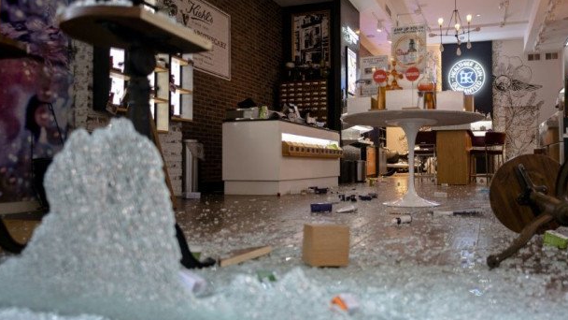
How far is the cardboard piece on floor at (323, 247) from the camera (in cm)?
162.6
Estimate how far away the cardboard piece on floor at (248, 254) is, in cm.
168.9
